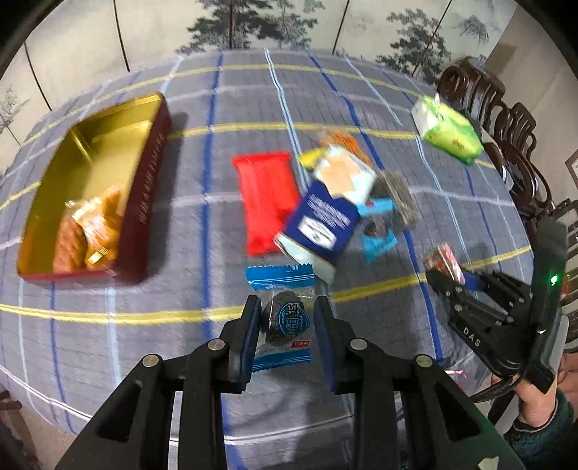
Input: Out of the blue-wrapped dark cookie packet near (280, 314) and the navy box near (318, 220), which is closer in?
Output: the blue-wrapped dark cookie packet
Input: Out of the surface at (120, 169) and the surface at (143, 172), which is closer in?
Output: the surface at (143, 172)
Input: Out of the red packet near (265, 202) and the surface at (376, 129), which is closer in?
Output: the red packet near (265, 202)
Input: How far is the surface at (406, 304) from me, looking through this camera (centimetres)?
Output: 19.0 cm
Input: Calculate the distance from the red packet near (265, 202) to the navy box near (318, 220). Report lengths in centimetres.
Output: 5.1 cm
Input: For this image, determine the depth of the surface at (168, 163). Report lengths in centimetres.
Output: 21.5 cm
